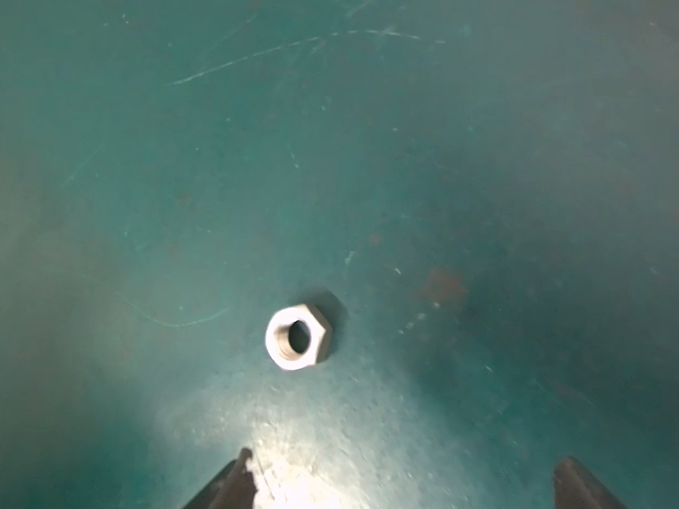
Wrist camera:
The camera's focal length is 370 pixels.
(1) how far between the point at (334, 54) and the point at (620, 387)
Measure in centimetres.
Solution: 18.4
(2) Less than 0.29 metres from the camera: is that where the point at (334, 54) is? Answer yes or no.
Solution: Yes
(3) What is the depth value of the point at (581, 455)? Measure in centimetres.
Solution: 12.3
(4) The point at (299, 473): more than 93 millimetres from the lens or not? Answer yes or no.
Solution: Yes
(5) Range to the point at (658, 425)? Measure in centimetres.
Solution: 11.6
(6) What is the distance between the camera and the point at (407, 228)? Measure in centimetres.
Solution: 15.7
